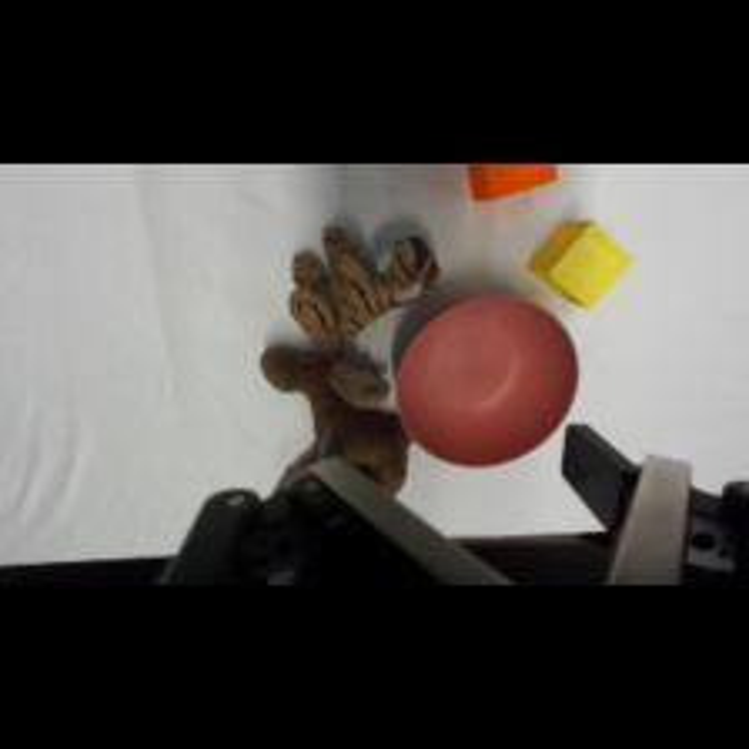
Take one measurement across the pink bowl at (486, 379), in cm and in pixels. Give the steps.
True span ≈ 17.3 cm
Edges: (399, 382), (576, 382)
Span in pixels = 576 − 399 = 177 px
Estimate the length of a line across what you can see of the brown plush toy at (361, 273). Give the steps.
True span ≈ 12.4 cm
Edges: (294, 317), (415, 239)
Span in pixels = √((415 − 294)² + (317 − 239)²) = 144 px
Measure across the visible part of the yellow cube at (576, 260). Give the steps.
True span ≈ 6.7 cm
Edges: (553, 240), (609, 288)
Span in pixels = √((609 − 553)² + (288 − 240)²) = 74 px
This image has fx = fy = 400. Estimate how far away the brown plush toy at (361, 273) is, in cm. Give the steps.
Distance from the camera = focal length × true span ÷ span in pixels = 400 × 12.4 ÷ 144 = 34.4 cm
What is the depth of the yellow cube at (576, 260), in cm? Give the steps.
Distance from the camera = focal length × true span ÷ span in pixels = 400 × 6.7 ÷ 74 = 36.2 cm
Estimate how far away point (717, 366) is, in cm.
45.7
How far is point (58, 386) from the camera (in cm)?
42.6
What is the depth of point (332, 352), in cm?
42.4
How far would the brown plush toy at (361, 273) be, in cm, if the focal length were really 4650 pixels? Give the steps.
Distance from the camera = focal length × true span ÷ span in pixels = 4650 × 12.4 ÷ 144 = 400.4 cm
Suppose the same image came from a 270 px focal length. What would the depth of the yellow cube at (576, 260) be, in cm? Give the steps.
Distance from the camera = focal length × true span ÷ span in pixels = 270 × 6.7 ÷ 74 = 24.4 cm
